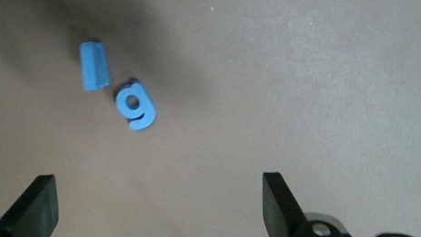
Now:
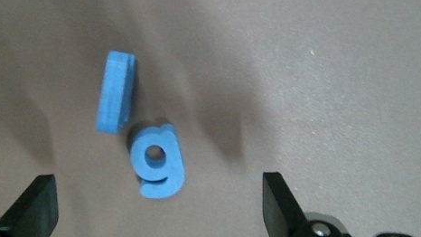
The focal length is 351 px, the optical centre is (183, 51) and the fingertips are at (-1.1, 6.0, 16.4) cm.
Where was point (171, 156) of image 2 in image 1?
[142, 99]
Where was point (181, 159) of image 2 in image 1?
[149, 100]
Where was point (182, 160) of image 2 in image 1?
[151, 100]
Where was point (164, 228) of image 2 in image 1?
[152, 148]
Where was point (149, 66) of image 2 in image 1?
[112, 46]
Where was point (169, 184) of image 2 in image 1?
[146, 118]
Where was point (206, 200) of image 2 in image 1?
[174, 123]
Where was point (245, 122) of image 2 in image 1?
[184, 68]
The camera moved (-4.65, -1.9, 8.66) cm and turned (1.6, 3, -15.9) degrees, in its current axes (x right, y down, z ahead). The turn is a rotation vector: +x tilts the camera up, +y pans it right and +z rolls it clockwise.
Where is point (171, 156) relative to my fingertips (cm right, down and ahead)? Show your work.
Same point in image 1: (142, 99)
Lens distortion: small
With the camera's turn undone = (142, 99) rotated by (-1.6, -3, 15.9) degrees = (110, 94)
Parallax in y = 94 - 156 = -62 px
Pixels from centre = 94 - 51 = 43 px
Depth = (focal length * move down - pixels from centre * move ahead) / parallax = (351 * (-1.9) - 43 * 8.66) / (-62) = (-666.9 - 372.38) / (-62) = -1039.28 / (-62) = 16.8 cm
Right of the camera = (x - centre x) * depth / focal length = (171 - 183) * 16.8 / 351 = -0.6 cm
Down from the camera = (y - centre y) * depth / focal length = (156 - 51) * 16.8 / 351 = 5.0 cm
From the fingertips = (right, down, depth) - fingertips = (-0.6, 5.0, 16.8) - (-1.1, 6.0, 16.4) = (0.5, -1.0, 0.4) cm
Would closing now pinch that exact spot? maybe
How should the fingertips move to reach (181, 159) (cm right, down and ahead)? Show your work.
Same point in image 1: (149, 100)
Lens distortion: small
With the camera's turn undone = (149, 100) rotated by (-1.6, -3, 15.9) degrees = (117, 96)
Parallax in x = 117 - 181 = -64 px
Pixels from centre = 117 - 183 = -66 px
Depth = (focal length * move right - pixels from centre * move ahead) / parallax = (351 * (-4.65) - (-66) * 8.66) / (-64) = (-1632.15 - (-571.56)) / (-64) = -1060.59 / (-64) = 16.6 cm
Right of the camera = (x - centre x) * depth / focal length = (181 - 183) * 16.6 / 351 = -0.1 cm
Down from the camera = (y - centre y) * depth / focal length = (159 - 51) * 16.6 / 351 = 5.1 cm
From the fingertips = (right, down, depth) - fingertips = (-0.1, 5.1, 16.6) - (-1.1, 6.0, 16.4) = (1.0, -0.9, 0.2) cm
Would closing now pinch that exact spot? yes
